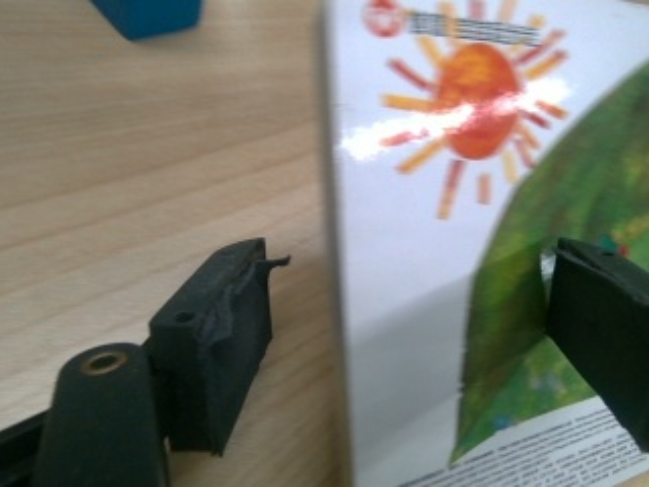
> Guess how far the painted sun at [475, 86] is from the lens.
I'd say 0.087 metres.
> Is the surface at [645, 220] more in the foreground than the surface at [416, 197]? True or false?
False
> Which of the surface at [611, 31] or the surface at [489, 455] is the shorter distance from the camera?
The surface at [611, 31] is closer to the camera.
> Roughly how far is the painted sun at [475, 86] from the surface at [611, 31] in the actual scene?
My estimate is 0.029 metres.
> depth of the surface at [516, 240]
It's roughly 0.089 metres from the lens.
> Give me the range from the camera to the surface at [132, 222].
Close to 0.125 metres.
